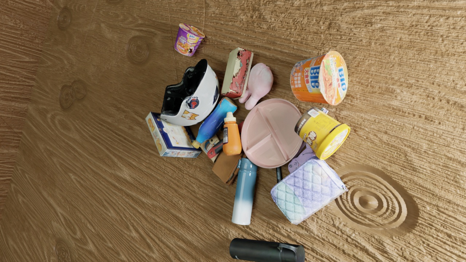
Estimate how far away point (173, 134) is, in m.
1.26
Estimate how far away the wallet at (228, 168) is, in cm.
120.0
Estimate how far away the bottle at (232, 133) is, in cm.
114.7
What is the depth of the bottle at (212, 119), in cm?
122.3
